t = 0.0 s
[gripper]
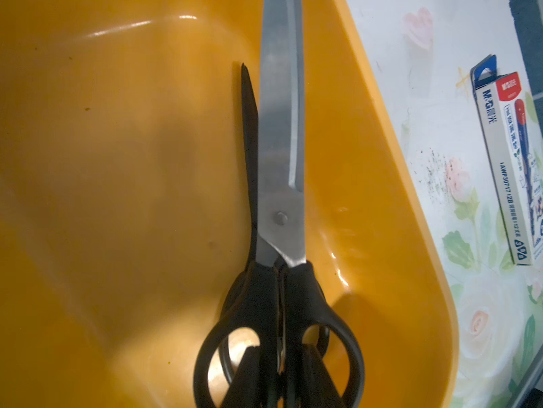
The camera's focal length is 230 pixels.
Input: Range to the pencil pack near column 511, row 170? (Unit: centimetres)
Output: 21.2
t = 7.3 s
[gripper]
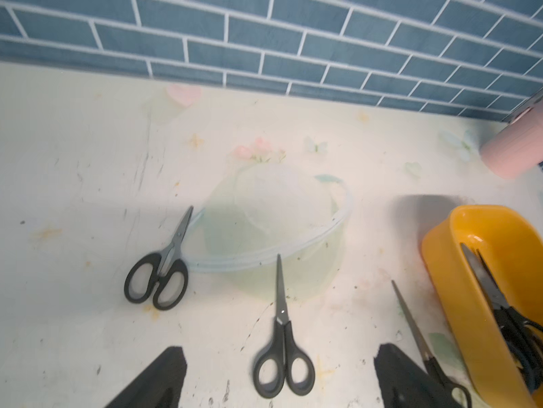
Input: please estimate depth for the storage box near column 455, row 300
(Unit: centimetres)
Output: 27.1
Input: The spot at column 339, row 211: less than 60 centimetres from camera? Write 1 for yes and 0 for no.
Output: 1
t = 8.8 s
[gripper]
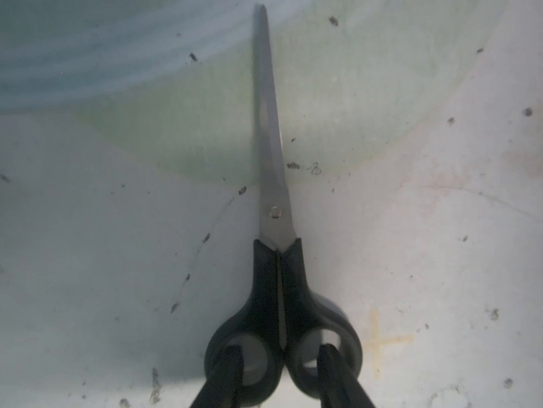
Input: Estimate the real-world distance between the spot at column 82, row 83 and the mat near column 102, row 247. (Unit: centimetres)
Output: 5.6
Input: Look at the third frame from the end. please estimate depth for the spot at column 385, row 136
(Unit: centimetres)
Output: 8.9
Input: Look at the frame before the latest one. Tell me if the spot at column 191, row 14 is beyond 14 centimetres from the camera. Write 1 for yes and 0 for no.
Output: 1
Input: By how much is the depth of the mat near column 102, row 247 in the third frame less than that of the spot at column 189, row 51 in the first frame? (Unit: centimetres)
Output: 3.4
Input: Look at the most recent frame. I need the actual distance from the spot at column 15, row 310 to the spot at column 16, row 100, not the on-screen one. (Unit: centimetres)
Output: 7.5
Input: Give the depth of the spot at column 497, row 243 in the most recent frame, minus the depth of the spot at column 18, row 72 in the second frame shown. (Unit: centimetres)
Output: -24.7
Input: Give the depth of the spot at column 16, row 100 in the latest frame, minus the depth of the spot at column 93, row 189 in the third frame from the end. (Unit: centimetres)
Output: -2.4
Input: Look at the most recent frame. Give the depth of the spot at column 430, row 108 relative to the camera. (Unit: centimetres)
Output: 8.6
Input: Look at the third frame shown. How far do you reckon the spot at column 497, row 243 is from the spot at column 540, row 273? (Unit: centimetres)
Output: 2.5
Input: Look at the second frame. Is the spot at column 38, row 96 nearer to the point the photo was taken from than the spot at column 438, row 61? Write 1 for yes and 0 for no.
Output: 1
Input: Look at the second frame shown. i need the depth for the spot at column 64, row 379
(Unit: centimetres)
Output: 19.2
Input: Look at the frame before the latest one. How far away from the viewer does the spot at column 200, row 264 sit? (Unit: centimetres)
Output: 25.9
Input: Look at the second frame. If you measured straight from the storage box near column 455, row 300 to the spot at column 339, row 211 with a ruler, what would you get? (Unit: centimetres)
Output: 17.6
